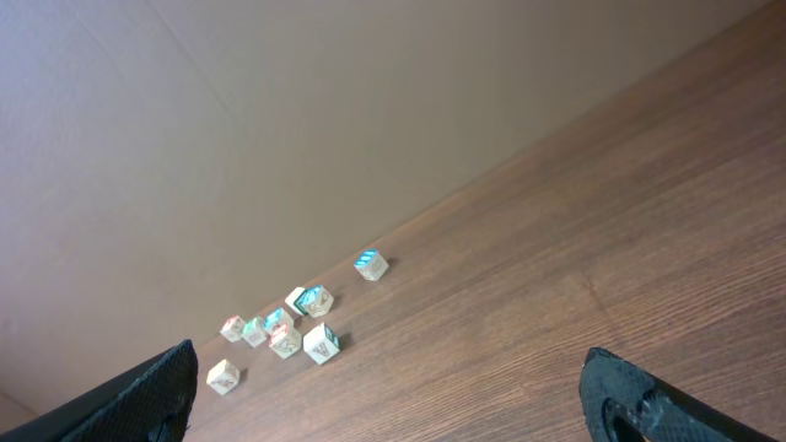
Quick one: lateral offset from the jaws to the pale cube at [321, 341]? Tell me briefly.
Answer:
Looks like 8.0 centimetres to the left.
Distance the end effector must still advance to come level with the pale cube at [321, 341]? Tell me briefly.
Answer:
Around 28.2 centimetres forward.
